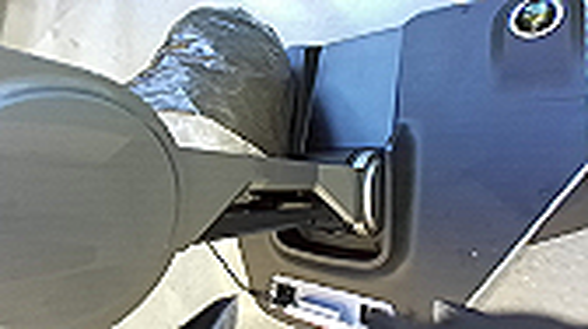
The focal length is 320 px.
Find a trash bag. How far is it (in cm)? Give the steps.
Location: (215, 78)
Opposite edges: (162, 47), (287, 94)
Apparent size = √((287 - 162)² + (94 - 47)²) = 134 px
Real size ≈ 18.7 cm
Distance from the camera = focal length × real size / apparent size = 320 × 18.7 / 134 = 44.7 cm
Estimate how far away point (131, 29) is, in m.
1.46
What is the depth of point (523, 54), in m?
0.40
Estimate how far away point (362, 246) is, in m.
0.47
